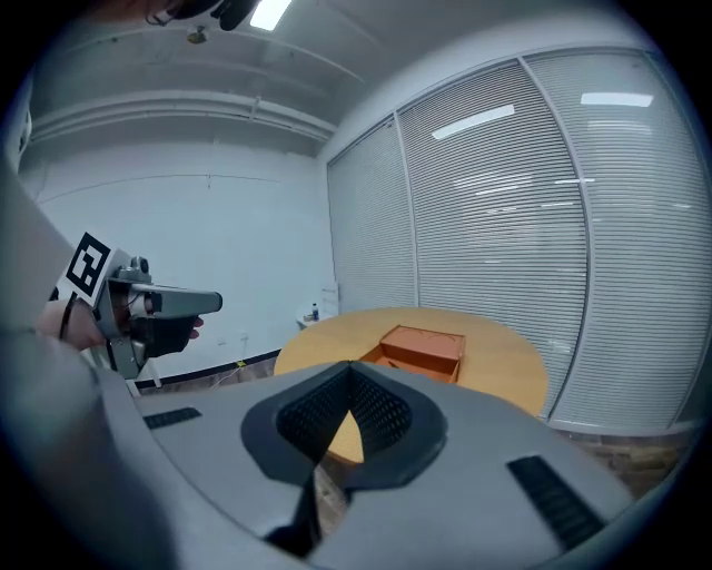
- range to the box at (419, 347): 454mm
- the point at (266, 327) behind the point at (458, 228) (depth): 868mm
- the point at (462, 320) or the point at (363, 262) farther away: the point at (363, 262)
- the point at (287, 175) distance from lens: 1835mm
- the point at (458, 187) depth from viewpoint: 901mm
